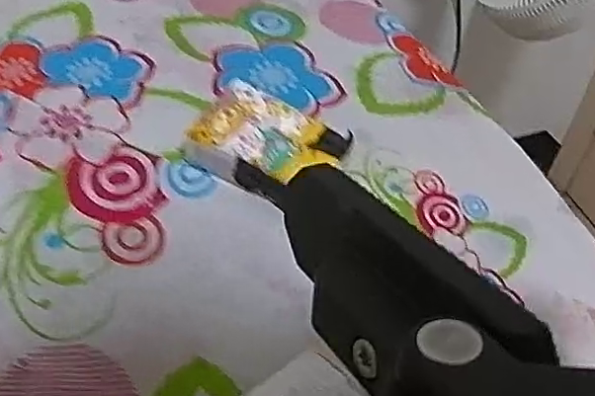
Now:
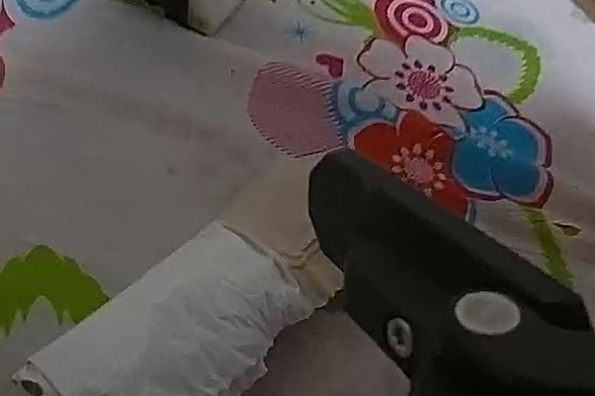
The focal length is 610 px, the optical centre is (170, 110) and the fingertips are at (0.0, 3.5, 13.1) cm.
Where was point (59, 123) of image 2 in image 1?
[207, 278]
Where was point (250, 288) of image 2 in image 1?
[334, 391]
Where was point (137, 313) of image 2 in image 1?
out of view
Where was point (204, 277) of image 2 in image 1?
[306, 382]
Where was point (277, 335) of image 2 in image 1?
out of view
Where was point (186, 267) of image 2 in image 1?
[295, 376]
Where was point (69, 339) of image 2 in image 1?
out of view
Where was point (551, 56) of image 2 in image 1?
[535, 244]
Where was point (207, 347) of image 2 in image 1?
out of view
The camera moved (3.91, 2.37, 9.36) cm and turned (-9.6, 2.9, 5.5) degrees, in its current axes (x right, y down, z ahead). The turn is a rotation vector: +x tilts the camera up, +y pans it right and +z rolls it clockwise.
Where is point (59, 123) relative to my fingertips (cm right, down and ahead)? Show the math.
Same point in image 1: (207, 278)
Lens distortion: small
Corrected for the turn = (207, 278) rotated by (9.6, -2.9, -5.5) degrees = (186, 169)
Shift in x = 186 - 59 = 127 px
Pixels from centre = 186 - 170 = 16 px
Depth = (focal length × move right - pixels from centre × move ahead) / shift = (610 × 3.91 - 16 × 9.36) / 127 = (2385.1 - 149.76) / 127 = 2235.34 / 127 = 17.6 cm
Right of the camera = (x - centre x) × depth / focal length = (59 - 170) × 17.6 / 610 = -3.2 cm
Down from the camera = (y - centre y) × depth / focal length = (123 - 110) × 17.6 / 610 = 0.4 cm
From the fingertips = (right, down, depth) - fingertips = (-3.2, 0.4, 17.6) - (0.0, 3.5, 13.1) = (-3.2, -3.1, 4.5) cm
Between the fingers? no
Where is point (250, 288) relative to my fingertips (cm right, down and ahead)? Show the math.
Same point in image 1: (334, 391)
Lens distortion: too large to triangulate
Depth by eye ≈ 12.4 cm
Right of the camera ≈ 1.7 cm
Down from the camera ≈ 3.8 cm
From the fingertips = (right, down, depth) - fingertips = (1.7, 3.8, 12.4) - (0.0, 3.5, 13.1) = (1.7, 0.3, -0.7) cm
Between the fingers? yes
